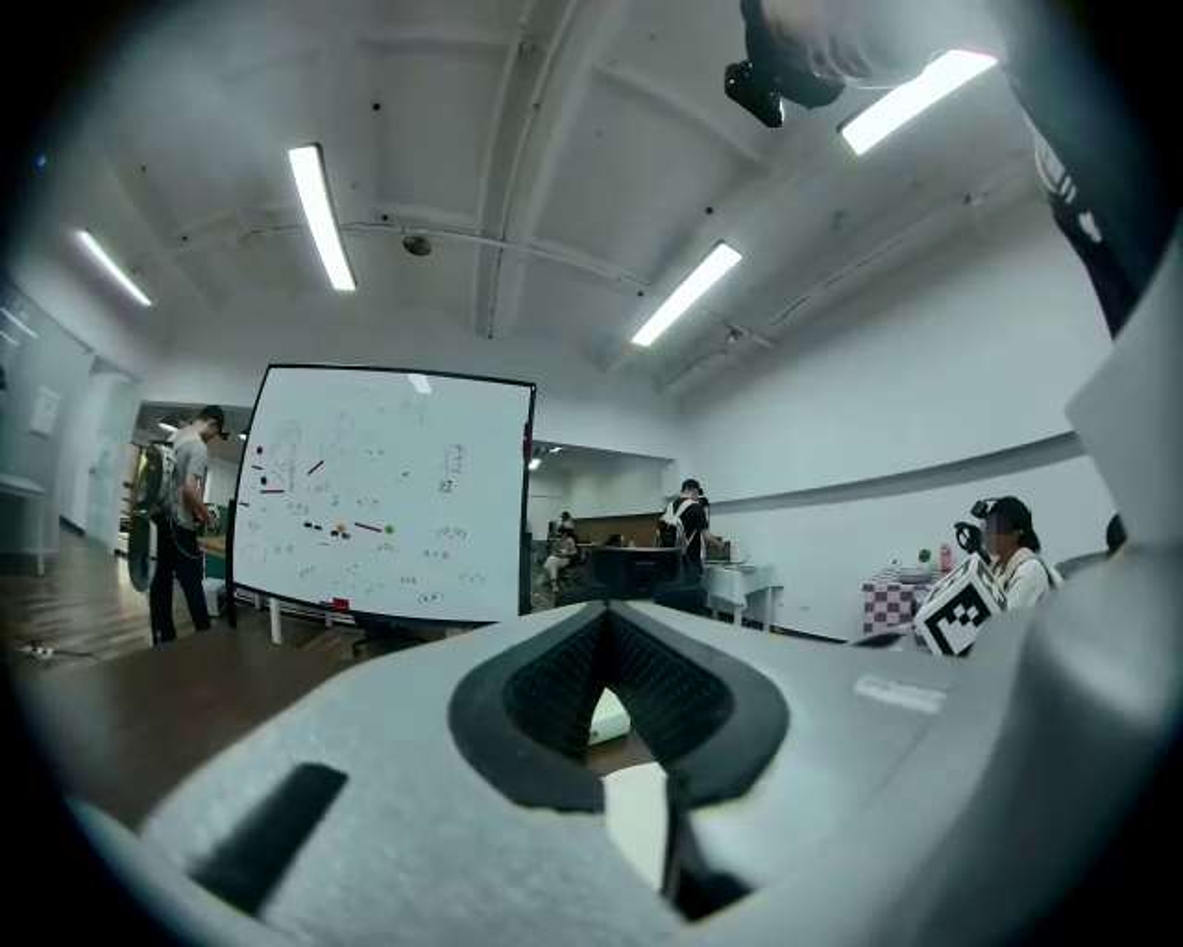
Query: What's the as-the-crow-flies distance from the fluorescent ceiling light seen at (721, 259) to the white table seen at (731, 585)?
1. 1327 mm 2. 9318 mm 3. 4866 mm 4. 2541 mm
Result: 4. 2541 mm
